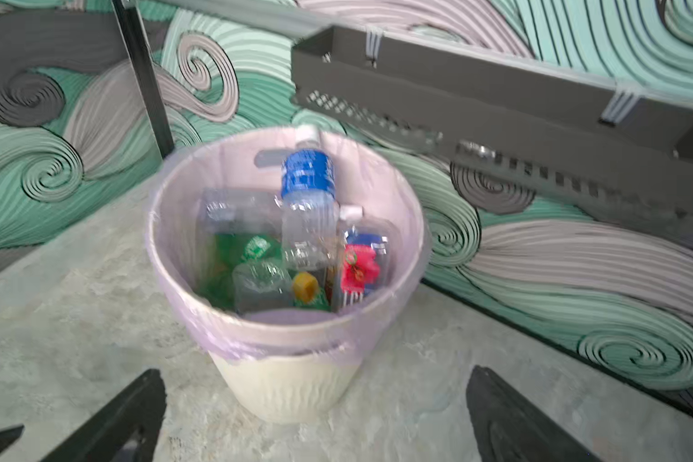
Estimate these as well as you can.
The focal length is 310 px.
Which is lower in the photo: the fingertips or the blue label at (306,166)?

The fingertips.

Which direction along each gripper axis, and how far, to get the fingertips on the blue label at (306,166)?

Left by 0.4 cm, down by 2.6 cm, forward by 26.4 cm.

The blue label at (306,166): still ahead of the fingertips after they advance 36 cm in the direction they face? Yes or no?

No.

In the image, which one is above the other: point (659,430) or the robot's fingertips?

The robot's fingertips.

